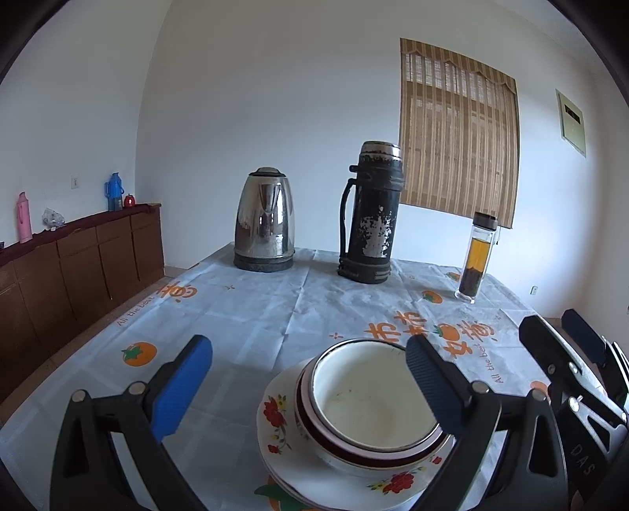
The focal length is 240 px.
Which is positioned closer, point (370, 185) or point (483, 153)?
point (370, 185)

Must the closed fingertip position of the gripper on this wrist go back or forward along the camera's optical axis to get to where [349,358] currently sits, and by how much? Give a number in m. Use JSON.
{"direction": "forward", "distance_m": 0.055}

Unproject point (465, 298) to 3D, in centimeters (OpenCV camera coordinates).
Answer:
(38.8, 7.3, 49.5)

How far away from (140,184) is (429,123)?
2.78 m

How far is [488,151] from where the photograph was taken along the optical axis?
1384mm

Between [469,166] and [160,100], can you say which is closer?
[469,166]

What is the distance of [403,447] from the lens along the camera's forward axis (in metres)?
0.10

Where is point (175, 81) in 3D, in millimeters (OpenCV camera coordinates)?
(-1288, -1821, 1537)

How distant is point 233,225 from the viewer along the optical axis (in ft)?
6.40

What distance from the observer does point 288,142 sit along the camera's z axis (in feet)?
5.37

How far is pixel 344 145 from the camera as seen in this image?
1582 mm

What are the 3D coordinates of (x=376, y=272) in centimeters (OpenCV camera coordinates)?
(16.0, 1.0, 54.3)

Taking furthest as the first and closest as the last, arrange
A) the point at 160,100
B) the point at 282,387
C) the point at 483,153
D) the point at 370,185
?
the point at 160,100 > the point at 483,153 > the point at 370,185 > the point at 282,387

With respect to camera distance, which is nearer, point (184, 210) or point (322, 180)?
point (322, 180)

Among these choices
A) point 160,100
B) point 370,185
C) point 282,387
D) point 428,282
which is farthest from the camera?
point 160,100

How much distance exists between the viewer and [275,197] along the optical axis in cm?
52.8

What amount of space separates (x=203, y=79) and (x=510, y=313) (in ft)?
8.41

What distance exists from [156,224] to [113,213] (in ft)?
1.77

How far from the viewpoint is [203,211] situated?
1957mm

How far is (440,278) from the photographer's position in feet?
2.04

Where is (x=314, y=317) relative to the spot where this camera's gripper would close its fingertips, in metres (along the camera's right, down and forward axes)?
(0.013, 0.048, 0.269)

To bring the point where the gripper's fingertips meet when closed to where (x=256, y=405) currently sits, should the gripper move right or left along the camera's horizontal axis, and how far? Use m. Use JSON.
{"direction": "left", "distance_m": 0.054}

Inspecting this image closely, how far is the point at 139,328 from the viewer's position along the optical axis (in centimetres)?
30.3

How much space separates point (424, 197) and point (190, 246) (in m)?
2.10

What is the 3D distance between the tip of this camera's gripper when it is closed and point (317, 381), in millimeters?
57

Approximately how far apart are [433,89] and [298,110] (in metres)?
1.11

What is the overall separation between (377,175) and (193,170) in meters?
1.91
